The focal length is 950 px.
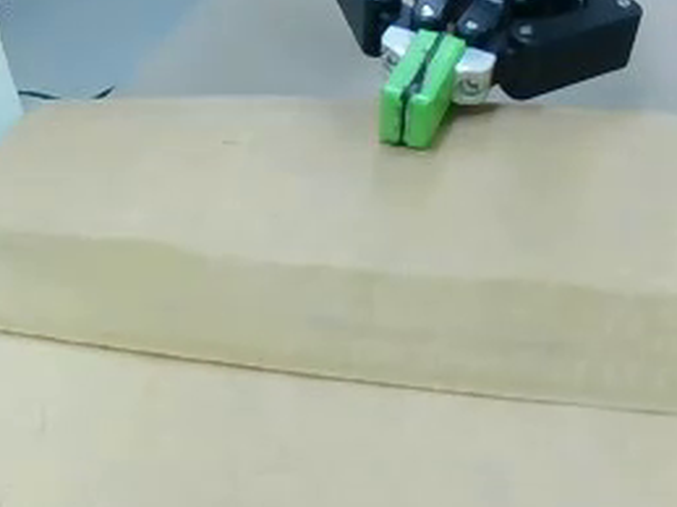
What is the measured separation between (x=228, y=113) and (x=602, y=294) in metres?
0.17

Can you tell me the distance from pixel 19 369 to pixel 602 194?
7.42 inches

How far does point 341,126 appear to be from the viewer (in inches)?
13.76

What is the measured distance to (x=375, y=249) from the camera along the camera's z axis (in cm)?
27.5

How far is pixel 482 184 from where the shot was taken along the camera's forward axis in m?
0.31

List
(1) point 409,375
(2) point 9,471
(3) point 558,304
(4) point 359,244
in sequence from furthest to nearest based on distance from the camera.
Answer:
1. (4) point 359,244
2. (3) point 558,304
3. (1) point 409,375
4. (2) point 9,471

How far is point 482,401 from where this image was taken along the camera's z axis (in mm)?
204

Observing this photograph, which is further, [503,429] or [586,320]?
[586,320]

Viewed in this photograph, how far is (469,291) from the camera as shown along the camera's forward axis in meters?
0.25

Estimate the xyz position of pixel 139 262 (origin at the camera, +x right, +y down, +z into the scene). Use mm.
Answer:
(-53, 2, 251)

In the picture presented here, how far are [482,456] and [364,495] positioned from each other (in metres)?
0.03

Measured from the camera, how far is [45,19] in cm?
331.1

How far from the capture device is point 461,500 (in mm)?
178

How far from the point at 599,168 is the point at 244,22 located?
0.46m

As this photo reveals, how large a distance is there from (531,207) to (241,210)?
0.301 feet

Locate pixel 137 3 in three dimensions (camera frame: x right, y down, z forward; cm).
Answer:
(-71.9, -92.1, 331.5)

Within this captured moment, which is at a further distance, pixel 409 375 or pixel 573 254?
pixel 573 254

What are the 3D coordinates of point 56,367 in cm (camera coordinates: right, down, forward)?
(-6.6, 2.6, 21.3)

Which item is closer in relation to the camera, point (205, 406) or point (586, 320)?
point (205, 406)

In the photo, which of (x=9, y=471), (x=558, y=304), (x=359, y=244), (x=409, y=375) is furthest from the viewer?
(x=359, y=244)

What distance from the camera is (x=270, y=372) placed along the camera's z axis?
0.21 meters

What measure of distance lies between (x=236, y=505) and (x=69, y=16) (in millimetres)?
3383

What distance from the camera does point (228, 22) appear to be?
71.8cm
